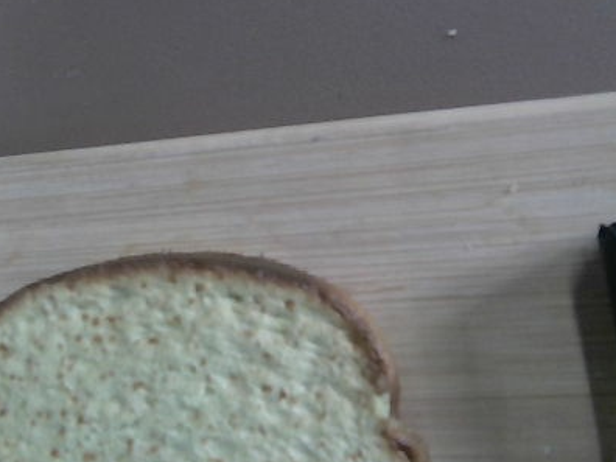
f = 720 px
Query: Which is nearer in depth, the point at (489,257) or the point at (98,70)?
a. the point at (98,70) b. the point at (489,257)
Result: b. the point at (489,257)
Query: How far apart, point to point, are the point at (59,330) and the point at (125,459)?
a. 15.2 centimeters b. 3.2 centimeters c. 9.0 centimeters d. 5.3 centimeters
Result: b. 3.2 centimeters
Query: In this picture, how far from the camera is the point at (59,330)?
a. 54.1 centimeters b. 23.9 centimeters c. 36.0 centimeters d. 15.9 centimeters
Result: d. 15.9 centimeters
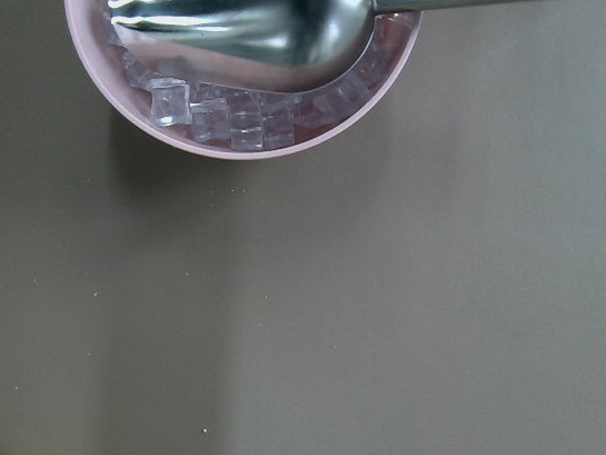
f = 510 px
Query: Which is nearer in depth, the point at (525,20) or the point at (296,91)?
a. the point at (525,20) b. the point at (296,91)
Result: b. the point at (296,91)
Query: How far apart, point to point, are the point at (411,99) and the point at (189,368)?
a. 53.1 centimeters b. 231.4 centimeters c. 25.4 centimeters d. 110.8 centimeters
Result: c. 25.4 centimeters
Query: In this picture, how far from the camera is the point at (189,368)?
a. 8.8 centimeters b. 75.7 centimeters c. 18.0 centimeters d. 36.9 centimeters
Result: d. 36.9 centimeters
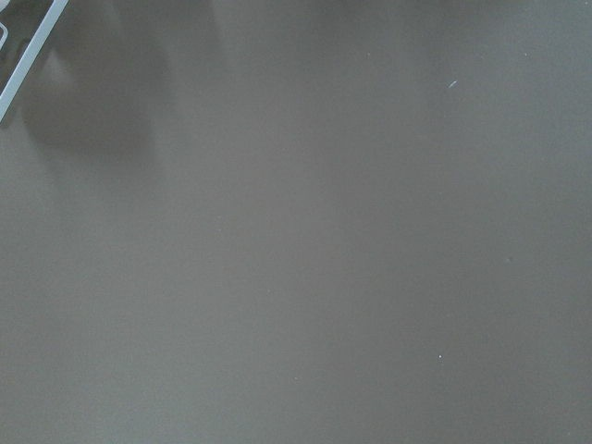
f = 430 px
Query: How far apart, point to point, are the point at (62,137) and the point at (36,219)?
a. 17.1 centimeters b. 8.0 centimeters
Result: b. 8.0 centimeters
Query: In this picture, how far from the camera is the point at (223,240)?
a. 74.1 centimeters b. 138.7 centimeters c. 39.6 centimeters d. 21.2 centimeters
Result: c. 39.6 centimeters
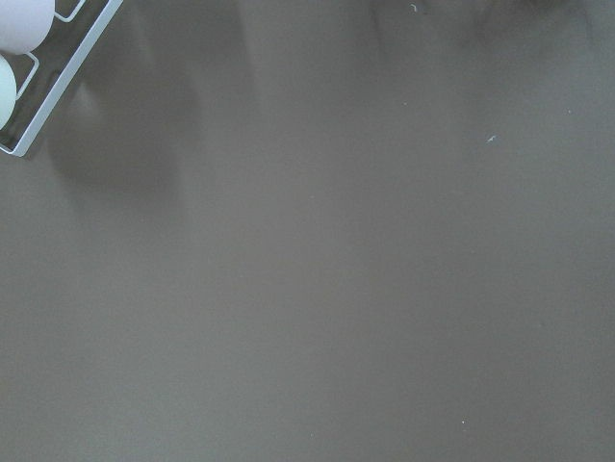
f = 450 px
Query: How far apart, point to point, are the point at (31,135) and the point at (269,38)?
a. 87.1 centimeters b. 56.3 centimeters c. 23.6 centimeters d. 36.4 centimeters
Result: c. 23.6 centimeters
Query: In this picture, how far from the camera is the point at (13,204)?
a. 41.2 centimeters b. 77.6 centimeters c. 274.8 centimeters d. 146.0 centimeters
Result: a. 41.2 centimeters
